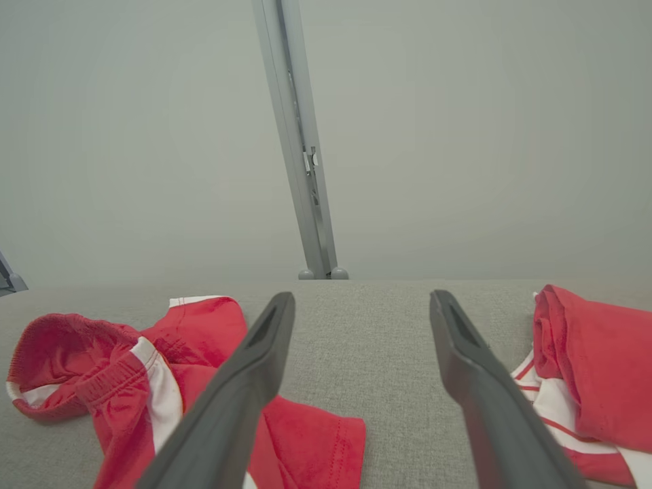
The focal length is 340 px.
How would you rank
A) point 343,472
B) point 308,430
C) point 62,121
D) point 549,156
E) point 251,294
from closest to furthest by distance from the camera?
1. point 343,472
2. point 308,430
3. point 251,294
4. point 549,156
5. point 62,121

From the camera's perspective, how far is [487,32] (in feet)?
1.649

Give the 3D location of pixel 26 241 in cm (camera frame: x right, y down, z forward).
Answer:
(-85.4, -0.9, 100.5)

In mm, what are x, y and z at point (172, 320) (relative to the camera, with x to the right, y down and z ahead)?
(-152, 75, 347)

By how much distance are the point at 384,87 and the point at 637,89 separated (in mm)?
398

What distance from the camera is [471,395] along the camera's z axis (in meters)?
0.072

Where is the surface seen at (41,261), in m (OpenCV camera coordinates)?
(-0.826, 0.048, 1.024)

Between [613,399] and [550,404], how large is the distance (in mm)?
37

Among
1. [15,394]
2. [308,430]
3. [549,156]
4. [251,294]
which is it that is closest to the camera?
[308,430]

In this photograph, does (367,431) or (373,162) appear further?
(373,162)

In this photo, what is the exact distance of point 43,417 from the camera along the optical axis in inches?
10.86

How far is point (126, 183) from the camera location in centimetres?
81.6

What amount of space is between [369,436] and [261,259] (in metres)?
0.620

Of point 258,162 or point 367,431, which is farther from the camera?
point 258,162

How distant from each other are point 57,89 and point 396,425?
944mm

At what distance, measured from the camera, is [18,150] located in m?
0.864

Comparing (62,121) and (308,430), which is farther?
(62,121)

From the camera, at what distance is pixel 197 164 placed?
0.743 meters

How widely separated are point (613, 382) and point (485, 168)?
18.23 inches

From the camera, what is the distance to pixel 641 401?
185mm

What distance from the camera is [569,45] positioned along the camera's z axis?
0.472m

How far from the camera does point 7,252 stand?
1.055 m

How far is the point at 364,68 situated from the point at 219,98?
28.6 cm
